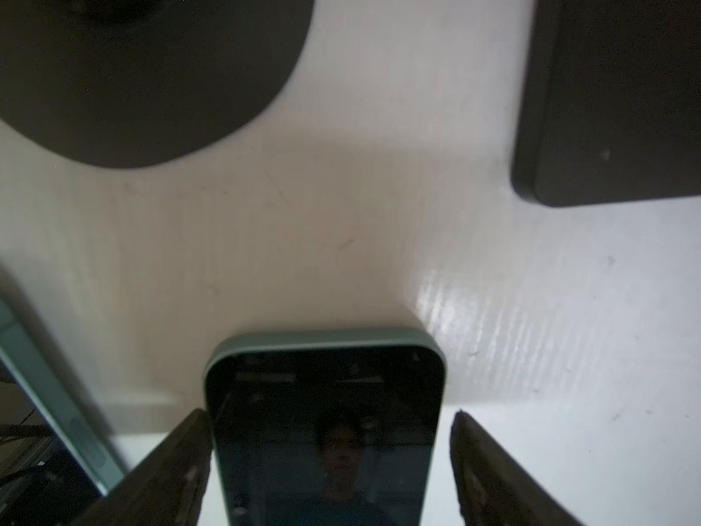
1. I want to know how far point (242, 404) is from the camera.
8.8 centimeters
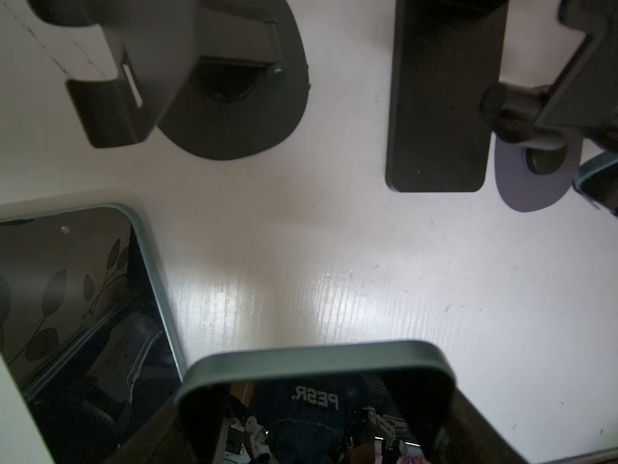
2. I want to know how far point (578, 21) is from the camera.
6.7 centimeters
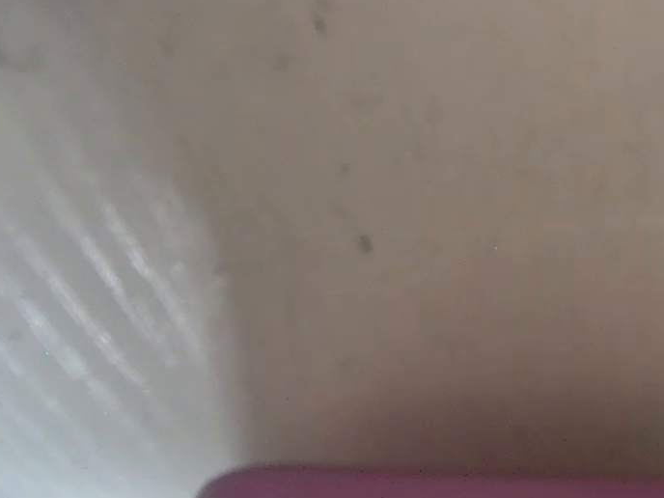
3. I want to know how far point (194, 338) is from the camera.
7.9 centimeters
